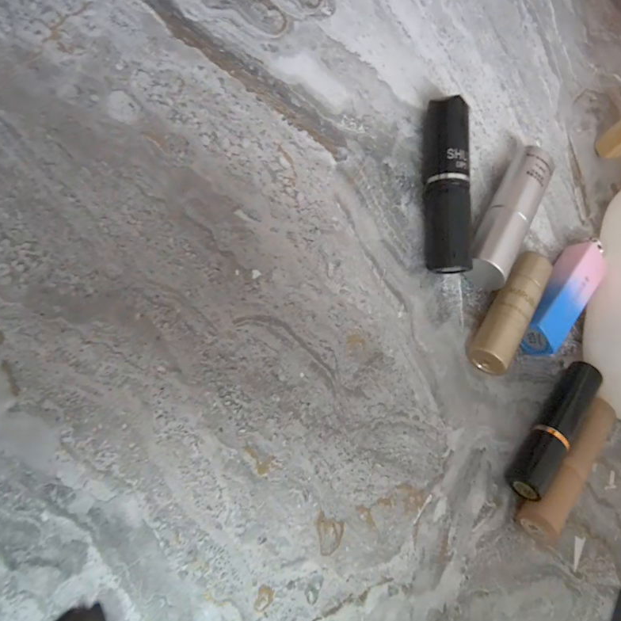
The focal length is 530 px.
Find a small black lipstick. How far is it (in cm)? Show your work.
Location: (447, 162)
Opposite edges: (444, 98), (448, 273)
Size in the image = √((448 - 444)² + (273 - 98)²) = 175 px
True size ≈ 7.5 cm
Depth = focal length · true size / size in the image = 530 · 7.5 / 175 = 22.7 cm
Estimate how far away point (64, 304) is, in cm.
16.6
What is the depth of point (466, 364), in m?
0.262
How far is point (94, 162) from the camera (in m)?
0.174
